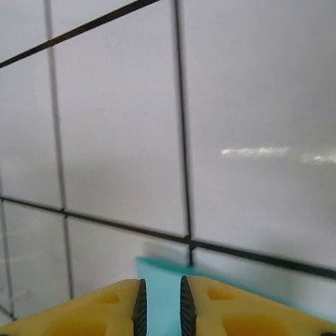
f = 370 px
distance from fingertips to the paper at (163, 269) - 68 mm.
